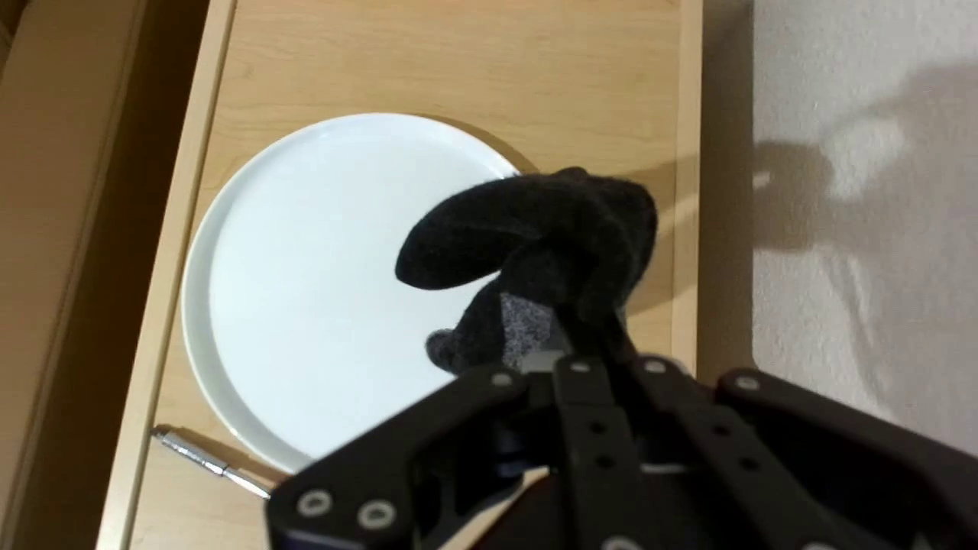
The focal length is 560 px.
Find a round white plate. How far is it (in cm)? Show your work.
Pixel: (307, 325)
Opposite edges: (268, 462), (389, 114)
Span in pixels = sqrt((389 - 268)^2 + (462 - 114)^2) = 368 px
True span ≈ 25.3 cm
Depth = focal length * true span / span in pixels = 560 * 25.3 / 368 = 38.5 cm
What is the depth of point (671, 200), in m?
0.430
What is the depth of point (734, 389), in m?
0.119
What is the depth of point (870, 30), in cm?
40.1
